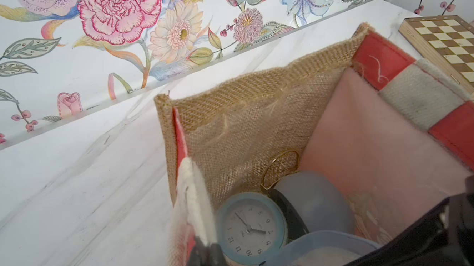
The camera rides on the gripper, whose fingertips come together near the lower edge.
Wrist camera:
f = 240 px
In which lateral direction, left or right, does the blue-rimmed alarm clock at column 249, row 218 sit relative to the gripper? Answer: Right.
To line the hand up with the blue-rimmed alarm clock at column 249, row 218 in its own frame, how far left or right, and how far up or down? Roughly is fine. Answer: 0.05 m to the right, then 0.12 m down.
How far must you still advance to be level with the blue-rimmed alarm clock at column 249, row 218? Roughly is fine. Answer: About 0.13 m.
